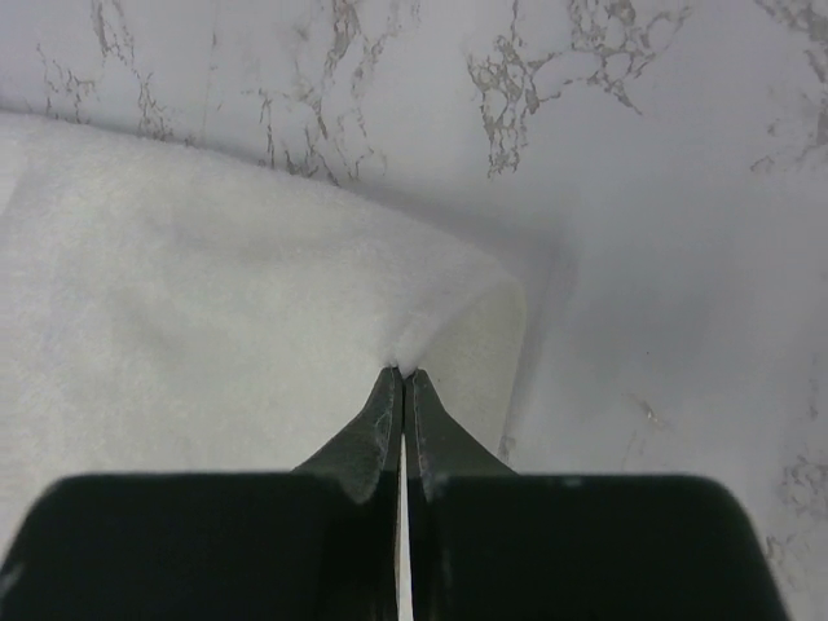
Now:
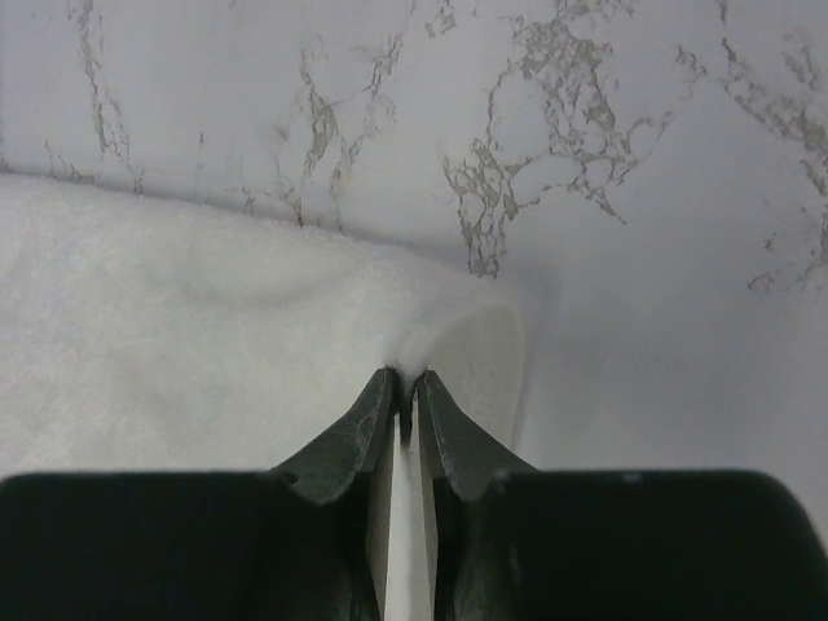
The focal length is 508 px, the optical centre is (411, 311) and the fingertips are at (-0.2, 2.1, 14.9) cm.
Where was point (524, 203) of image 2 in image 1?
[545, 98]
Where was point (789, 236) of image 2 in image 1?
[790, 120]
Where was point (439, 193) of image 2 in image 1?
[462, 89]
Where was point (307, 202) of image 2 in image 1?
[327, 102]
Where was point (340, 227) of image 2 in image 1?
[361, 127]
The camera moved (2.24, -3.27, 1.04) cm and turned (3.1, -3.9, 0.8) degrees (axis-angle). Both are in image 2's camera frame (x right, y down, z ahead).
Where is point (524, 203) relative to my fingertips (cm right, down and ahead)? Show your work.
Same point in image 1: (545, 98)
Lens distortion: small
Corrected for the turn = (545, 98) rotated by (-3.1, 3.9, -0.8) degrees = (577, 124)
Disparity in y = 124 - 203 = -79 px
Pixels from centre = 124 - 311 = -187 px
Depth = (focal length * move down - pixels from centre * move ahead) / disparity = (508 * (-3.27) - (-187) * 1.04) / (-79) = (-1661.16 - (-194.48)) / (-79) = -1466.68 / (-79) = 18.6 cm
Right of the camera = (x - centre x) * depth / focal length = (524 - 411) * 18.6 / 508 = 4.1 cm
Down from the camera = (y - centre y) * depth / focal length = (203 - 311) * 18.6 / 508 = -4.0 cm
From the fingertips = (right, down, depth) - fingertips = (4.1, -4.0, 18.6) - (-0.2, 2.1, 14.9) = (4.3, -6.1, 3.7) cm
Between the fingers? no
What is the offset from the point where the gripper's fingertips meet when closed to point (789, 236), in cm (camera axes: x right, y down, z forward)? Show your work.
Same point in image 1: (790, 120)
Lens distortion: small
Corrected for the turn = (790, 120) rotated by (-3.1, 3.9, -0.8) degrees = (836, 136)
Disparity in y = 136 - 236 = -100 px
Pixels from centre = 136 - 311 = -175 px
Depth = (focal length * move down - pixels from centre * move ahead) / disparity = (508 * (-3.27) - (-175) * 1.04) / (-100) = (-1661.16 - (-182)) / (-100) = -1479.16 / (-100) = 14.8 cm
Right of the camera: about 11.2 cm
Down from the camera: about -2.2 cm
From the fingertips = (right, down, depth) - fingertips = (11.2, -2.2, 14.8) - (-0.2, 2.1, 14.9) = (11.4, -4.3, -0.1) cm
Between the fingers? no
